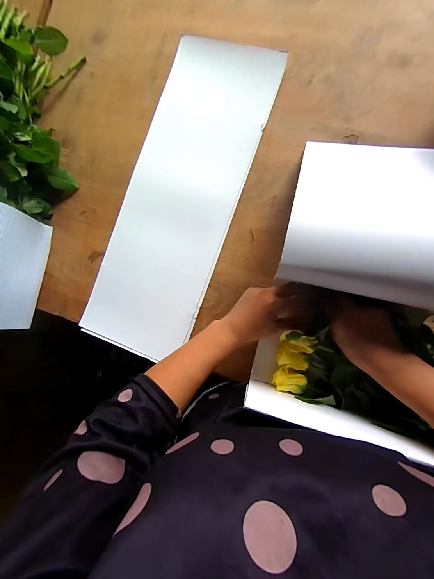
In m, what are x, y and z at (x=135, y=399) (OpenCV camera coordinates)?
(-0.093, 0.125, 0.274)

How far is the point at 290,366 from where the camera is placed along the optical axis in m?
0.337

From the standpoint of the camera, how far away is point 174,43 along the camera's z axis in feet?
1.535

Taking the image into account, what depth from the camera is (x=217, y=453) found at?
0.646 feet

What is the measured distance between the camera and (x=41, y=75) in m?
0.478

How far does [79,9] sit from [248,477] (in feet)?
2.755

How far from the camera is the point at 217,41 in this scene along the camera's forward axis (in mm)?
452

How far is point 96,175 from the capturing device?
1.571 ft

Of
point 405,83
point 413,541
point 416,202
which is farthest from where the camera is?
point 405,83

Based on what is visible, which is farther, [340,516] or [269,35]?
[269,35]

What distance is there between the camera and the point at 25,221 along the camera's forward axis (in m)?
0.436

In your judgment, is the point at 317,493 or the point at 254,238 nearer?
the point at 317,493

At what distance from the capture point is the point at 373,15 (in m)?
0.416

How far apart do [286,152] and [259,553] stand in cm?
50.3

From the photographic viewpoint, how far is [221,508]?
0.163 metres

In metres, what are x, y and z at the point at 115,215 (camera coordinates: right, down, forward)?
(-0.198, -0.144, 0.472)

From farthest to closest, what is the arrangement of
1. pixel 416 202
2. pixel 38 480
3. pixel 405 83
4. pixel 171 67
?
pixel 171 67
pixel 405 83
pixel 416 202
pixel 38 480

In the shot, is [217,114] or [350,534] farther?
[217,114]

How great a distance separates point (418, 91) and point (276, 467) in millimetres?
585

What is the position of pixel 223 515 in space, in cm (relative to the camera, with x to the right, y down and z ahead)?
(0.4, 15.0, 16.0)

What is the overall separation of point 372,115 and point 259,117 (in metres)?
0.189

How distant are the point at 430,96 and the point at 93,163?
0.603 meters

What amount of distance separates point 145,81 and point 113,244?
327 mm
